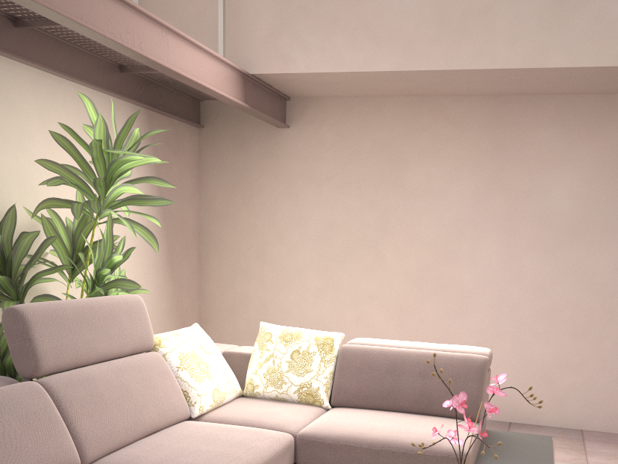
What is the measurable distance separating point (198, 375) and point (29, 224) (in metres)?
1.31

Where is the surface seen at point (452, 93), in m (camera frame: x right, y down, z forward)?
(0.98, -0.90, 4.88)

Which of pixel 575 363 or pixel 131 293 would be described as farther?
pixel 575 363

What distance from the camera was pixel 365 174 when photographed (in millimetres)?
5124

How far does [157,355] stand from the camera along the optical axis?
3.12 m

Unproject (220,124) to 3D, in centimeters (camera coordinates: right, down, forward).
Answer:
(-65, -77, 551)

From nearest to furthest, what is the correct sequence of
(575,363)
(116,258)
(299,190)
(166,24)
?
(116,258), (166,24), (575,363), (299,190)

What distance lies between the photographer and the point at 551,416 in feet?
15.1

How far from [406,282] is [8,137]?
2666mm

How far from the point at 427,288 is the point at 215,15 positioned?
2.23 meters

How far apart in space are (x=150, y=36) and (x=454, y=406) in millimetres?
2618

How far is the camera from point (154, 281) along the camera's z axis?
4924mm

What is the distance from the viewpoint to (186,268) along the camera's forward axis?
17.6 ft

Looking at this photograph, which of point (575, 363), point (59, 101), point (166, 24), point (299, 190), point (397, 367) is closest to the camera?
point (397, 367)

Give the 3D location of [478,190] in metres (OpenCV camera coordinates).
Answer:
(1.18, -0.29, 4.85)

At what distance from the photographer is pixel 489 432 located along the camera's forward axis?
3529 mm

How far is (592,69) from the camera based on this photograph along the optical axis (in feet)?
13.3

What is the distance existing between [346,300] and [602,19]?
2404 mm

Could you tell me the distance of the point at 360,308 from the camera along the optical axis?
5.10 metres

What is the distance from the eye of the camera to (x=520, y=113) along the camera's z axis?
478cm

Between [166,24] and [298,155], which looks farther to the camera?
[298,155]

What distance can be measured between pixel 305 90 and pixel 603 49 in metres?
1.97
